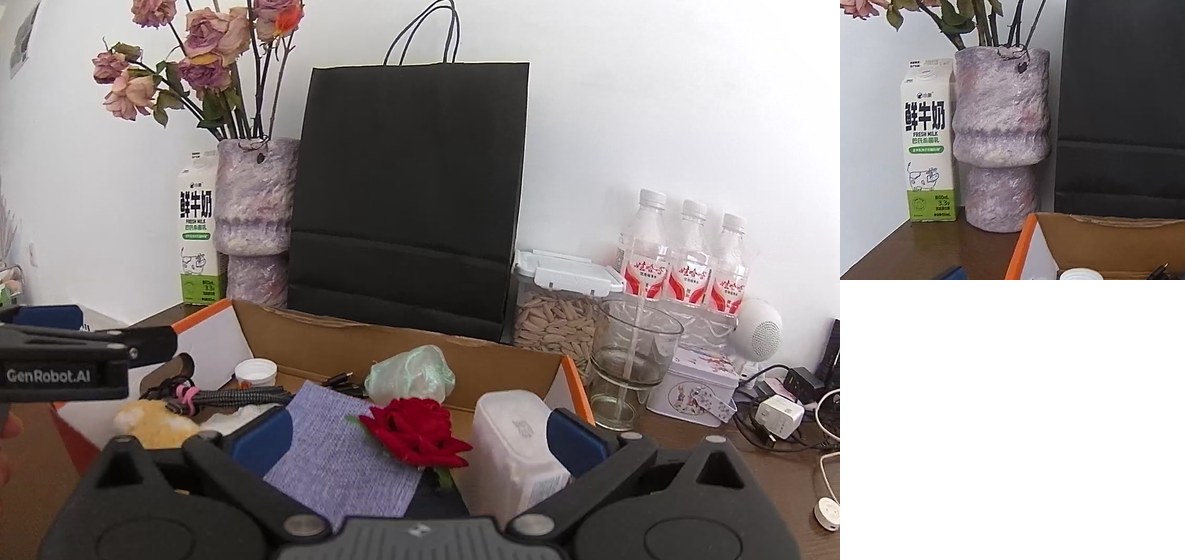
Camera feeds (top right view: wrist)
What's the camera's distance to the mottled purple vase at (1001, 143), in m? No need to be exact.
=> 0.42 m
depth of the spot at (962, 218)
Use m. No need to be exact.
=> 0.50 m
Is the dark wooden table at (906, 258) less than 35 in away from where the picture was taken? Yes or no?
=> yes
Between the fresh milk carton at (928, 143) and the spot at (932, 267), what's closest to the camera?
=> the spot at (932, 267)
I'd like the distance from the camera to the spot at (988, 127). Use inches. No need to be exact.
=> 16 in
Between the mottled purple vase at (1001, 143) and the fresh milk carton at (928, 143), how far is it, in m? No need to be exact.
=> 0.12 m
